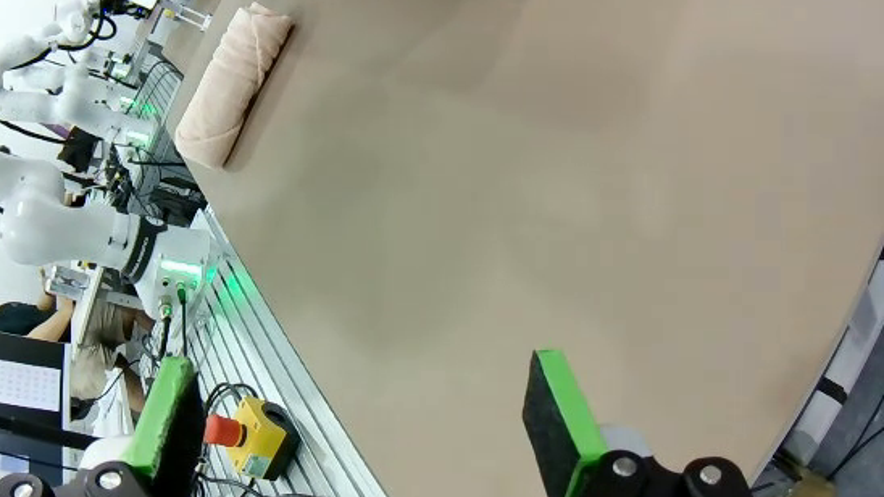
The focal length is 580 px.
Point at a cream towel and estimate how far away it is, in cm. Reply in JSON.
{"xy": [234, 86], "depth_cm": 70.0}
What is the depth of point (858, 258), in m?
0.164
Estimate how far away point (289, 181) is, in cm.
57.0
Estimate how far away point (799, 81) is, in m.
0.201
